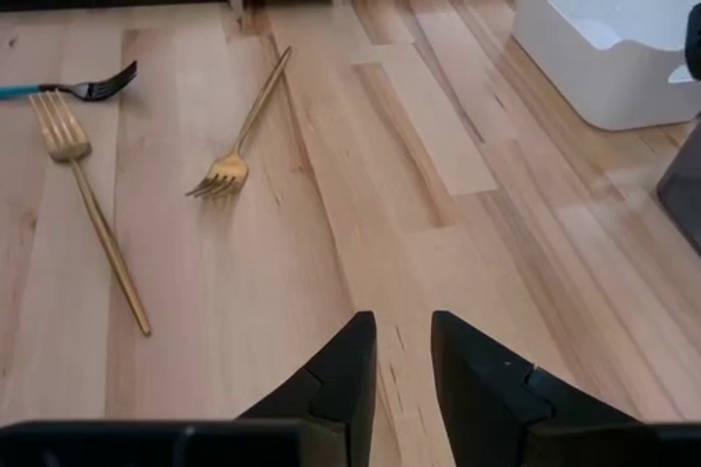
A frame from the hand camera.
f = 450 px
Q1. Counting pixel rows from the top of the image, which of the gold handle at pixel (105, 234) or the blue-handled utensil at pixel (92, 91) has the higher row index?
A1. the gold handle

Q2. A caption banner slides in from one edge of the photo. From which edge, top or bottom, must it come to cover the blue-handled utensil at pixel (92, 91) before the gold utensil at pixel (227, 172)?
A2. top

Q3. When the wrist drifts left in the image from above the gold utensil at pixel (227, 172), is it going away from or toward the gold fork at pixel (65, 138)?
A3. toward

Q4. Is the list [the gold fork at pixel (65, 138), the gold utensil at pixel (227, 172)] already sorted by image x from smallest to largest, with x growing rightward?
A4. yes

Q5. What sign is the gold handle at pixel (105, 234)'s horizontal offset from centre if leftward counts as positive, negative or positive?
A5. positive

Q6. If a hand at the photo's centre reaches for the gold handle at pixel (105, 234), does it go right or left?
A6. left

